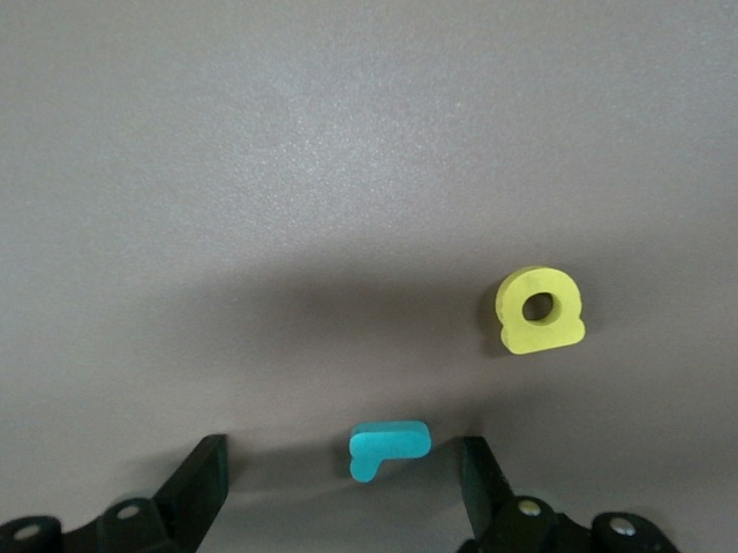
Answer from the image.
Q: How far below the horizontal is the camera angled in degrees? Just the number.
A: 84
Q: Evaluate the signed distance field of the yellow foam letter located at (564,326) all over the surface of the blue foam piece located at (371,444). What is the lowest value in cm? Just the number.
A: 4
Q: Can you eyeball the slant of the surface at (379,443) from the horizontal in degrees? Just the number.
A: 3
